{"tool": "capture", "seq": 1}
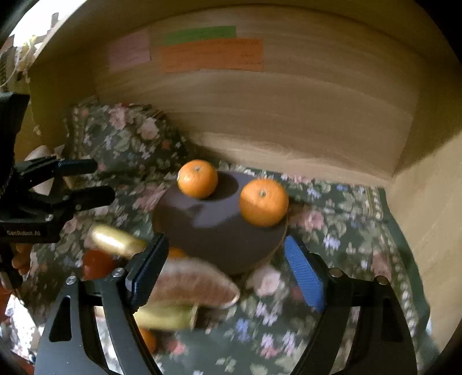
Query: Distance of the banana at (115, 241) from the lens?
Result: 19.3cm
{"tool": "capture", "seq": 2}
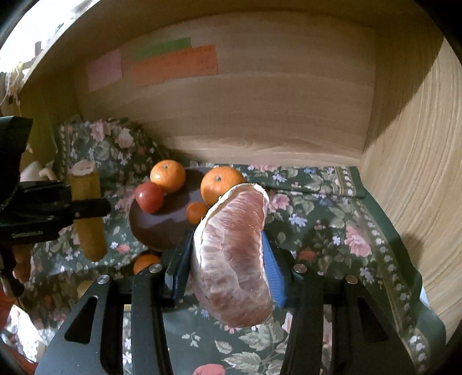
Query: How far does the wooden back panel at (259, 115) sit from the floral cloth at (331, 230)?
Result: 24.8cm
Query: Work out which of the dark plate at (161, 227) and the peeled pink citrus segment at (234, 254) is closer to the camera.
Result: the peeled pink citrus segment
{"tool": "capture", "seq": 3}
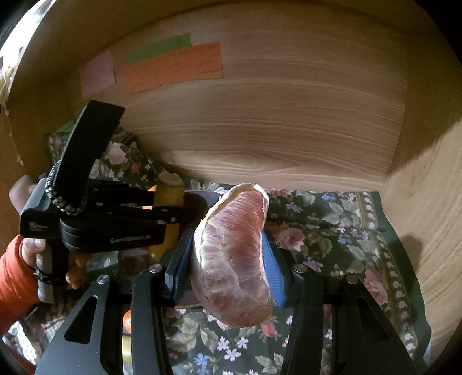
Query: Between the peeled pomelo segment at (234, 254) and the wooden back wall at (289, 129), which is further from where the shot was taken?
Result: the wooden back wall
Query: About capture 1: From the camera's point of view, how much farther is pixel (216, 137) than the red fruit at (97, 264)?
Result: 21.2cm
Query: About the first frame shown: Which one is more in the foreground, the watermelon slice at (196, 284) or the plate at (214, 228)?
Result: the watermelon slice
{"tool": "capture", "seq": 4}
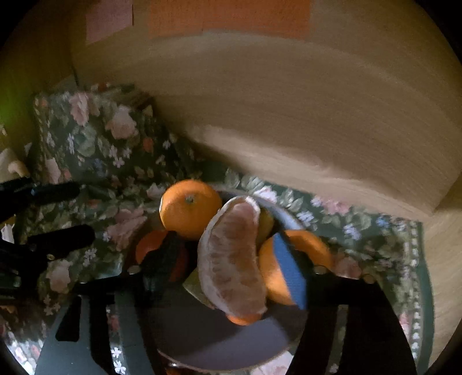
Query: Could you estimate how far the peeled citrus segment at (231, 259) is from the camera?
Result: 11.9cm
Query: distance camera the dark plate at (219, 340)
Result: 11.6cm
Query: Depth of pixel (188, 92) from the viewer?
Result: 21.7cm
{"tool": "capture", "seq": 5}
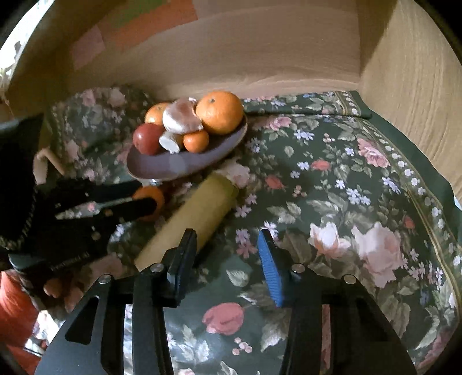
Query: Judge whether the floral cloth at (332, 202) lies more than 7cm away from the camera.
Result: yes
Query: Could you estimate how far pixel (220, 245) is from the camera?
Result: 14.5cm
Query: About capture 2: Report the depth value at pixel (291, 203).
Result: 28.1cm
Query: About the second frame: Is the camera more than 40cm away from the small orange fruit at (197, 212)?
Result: no
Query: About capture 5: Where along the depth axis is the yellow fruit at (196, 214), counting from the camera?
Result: 14.3cm
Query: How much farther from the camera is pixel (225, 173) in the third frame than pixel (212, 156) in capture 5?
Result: 12.7cm
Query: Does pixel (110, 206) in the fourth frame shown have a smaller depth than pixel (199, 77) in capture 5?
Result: yes
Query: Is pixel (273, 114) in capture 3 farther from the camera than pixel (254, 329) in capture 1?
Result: yes
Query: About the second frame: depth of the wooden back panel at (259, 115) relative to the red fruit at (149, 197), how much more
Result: 7.1cm
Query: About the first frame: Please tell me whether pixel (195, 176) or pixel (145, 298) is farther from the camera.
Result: pixel (195, 176)
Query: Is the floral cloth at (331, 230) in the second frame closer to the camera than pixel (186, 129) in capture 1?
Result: yes
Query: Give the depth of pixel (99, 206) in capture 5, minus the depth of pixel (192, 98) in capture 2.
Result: -11.5cm
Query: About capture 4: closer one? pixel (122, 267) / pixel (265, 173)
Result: pixel (122, 267)
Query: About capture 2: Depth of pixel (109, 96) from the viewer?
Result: 35.2cm
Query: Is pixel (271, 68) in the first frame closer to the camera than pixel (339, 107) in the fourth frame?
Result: no
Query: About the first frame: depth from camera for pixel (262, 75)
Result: 25.8cm
